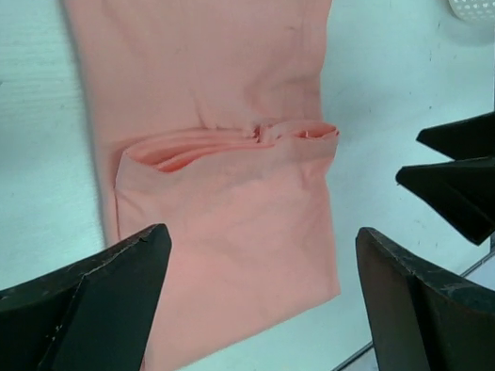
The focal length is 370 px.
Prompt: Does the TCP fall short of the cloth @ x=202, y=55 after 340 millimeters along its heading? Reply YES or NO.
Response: NO

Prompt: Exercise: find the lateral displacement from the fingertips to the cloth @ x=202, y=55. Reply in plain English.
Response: Lining my fingers up with the cloth @ x=202, y=55 takes a sideways move of 5.5 centimeters to the left.

